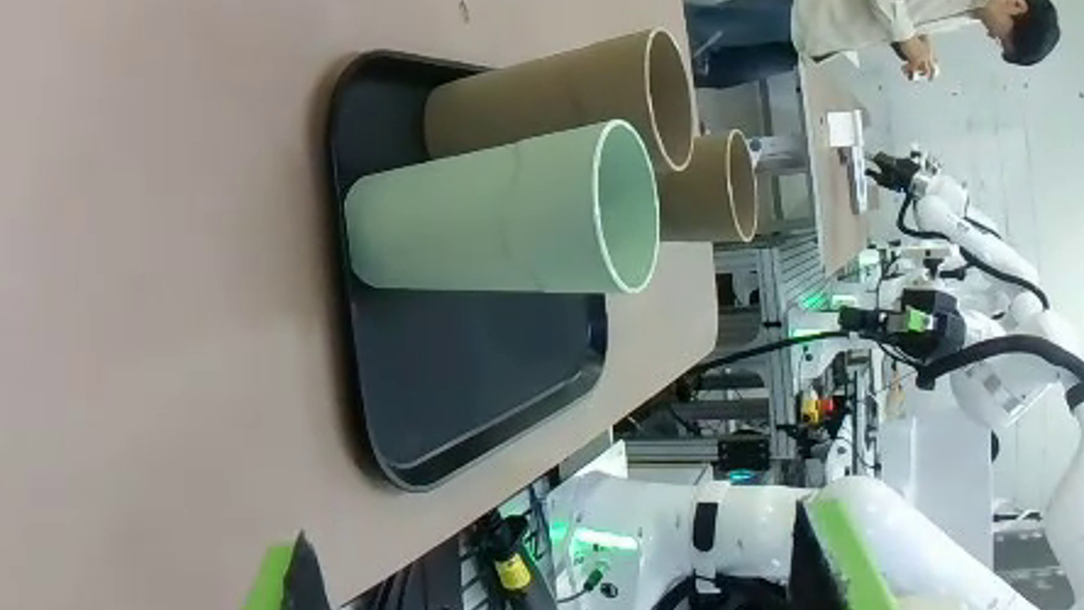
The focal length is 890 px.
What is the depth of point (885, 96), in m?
5.29
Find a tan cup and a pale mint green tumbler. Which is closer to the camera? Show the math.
Tan cup: pixel (628, 79), depth ≈ 48.6 cm
Pale mint green tumbler: pixel (552, 213), depth ≈ 40.8 cm
Compare the depths: 40.8 < 48.6
Answer: pale mint green tumbler
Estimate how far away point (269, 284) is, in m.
0.43
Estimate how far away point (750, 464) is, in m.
2.58
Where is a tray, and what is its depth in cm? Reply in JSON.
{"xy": [455, 372], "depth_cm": 57.1}
